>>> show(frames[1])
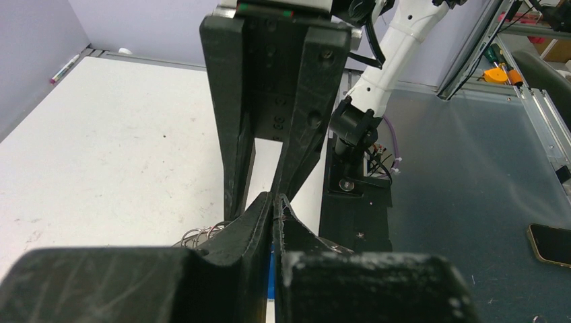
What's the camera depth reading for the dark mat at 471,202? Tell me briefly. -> The depth is 58.2 cm.
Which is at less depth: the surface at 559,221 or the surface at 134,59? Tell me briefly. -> The surface at 559,221 sits closer.
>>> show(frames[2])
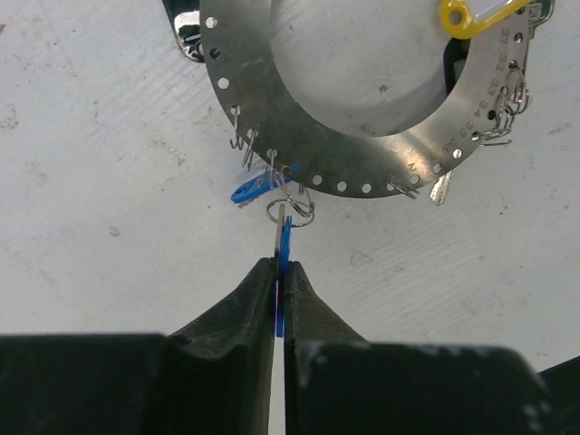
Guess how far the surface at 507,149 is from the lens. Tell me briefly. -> About 20.0 cm.
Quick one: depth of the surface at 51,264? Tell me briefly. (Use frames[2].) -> Roughly 23.8 cm.
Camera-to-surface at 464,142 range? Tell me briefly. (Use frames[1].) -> The depth is 68.0 cm.
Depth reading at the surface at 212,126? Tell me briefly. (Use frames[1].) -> Somewhere near 67.8 cm.
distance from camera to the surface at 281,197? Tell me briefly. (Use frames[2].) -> Roughly 21.6 cm.
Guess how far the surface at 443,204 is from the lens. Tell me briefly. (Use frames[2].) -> Approximately 21.4 cm.
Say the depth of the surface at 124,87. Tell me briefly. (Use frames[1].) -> About 74.6 cm.
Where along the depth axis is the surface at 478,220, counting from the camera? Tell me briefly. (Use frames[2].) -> Roughly 21.7 cm.
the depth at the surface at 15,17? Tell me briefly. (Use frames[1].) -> I'd say 66.2 cm.
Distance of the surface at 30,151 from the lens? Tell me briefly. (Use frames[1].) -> 61.5 cm.
